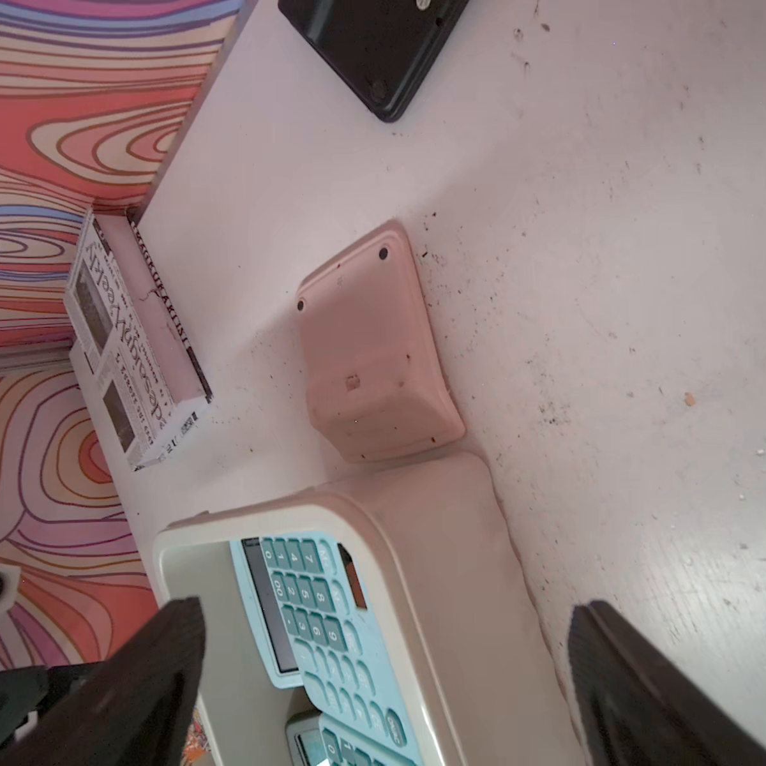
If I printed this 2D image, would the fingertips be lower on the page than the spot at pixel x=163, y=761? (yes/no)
No.
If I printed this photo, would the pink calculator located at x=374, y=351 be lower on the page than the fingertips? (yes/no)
No.
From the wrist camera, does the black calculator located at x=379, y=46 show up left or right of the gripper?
Left.
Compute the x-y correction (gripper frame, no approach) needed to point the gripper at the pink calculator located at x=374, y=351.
Left 1.7 centimeters, then down 2.8 centimeters.
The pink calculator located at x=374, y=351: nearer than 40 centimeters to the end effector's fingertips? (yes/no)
Yes.
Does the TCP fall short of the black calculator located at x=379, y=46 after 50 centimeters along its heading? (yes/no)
No.
